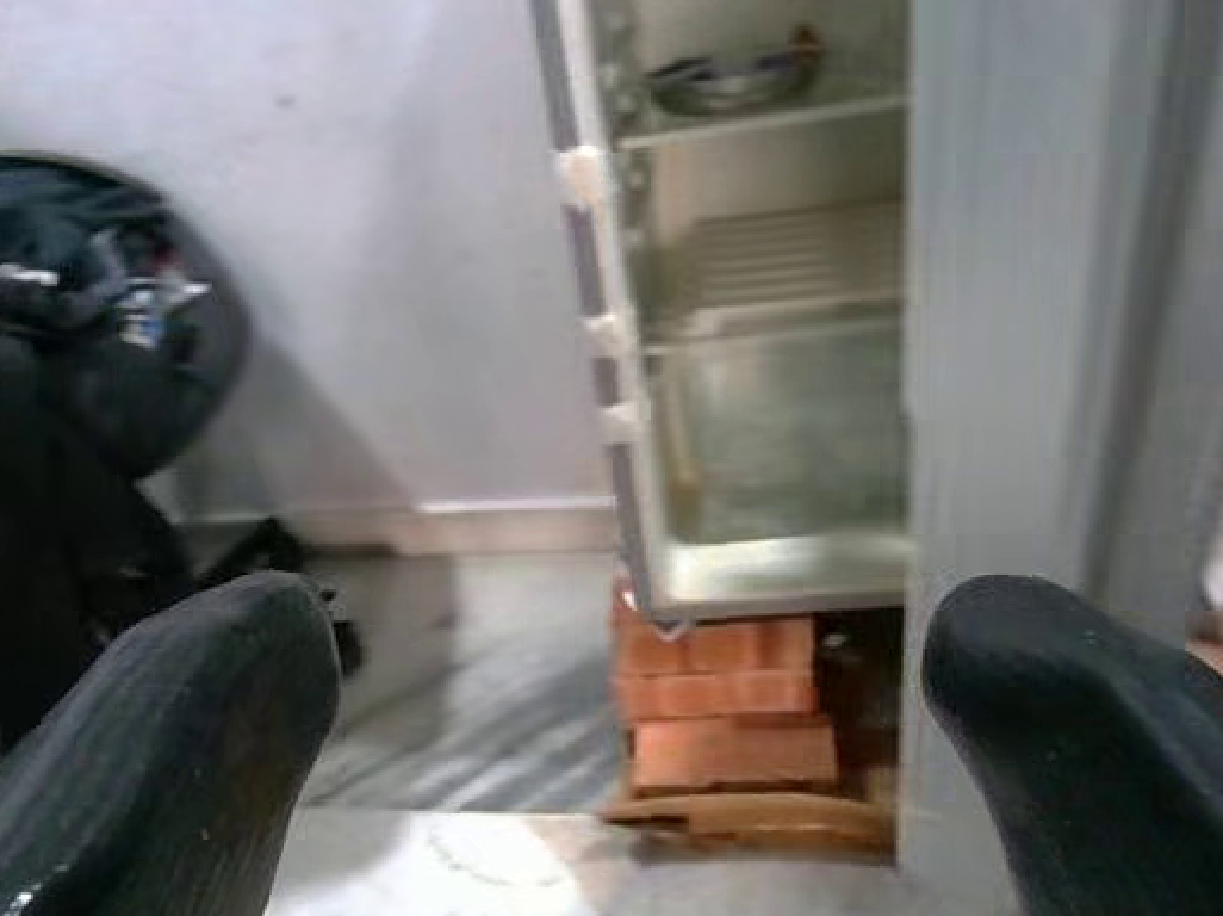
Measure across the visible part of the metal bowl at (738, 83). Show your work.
Physical size: about 13.6 cm
Edge pixels: (648, 91), (812, 77)
Size in the image = sqrt((812 - 648)^2 + (91 - 77)^2) = 165 px
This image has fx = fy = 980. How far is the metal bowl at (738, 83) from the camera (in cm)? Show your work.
Distance = focal length * physical size / size in the image = 980 * 13.6 / 165 = 80.8 cm
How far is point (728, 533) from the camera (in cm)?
97.6
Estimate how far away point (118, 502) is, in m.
0.90
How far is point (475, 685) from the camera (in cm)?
123.4
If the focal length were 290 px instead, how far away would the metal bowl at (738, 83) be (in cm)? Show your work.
Distance = focal length * physical size / size in the image = 290 * 13.6 / 165 = 23.9 cm
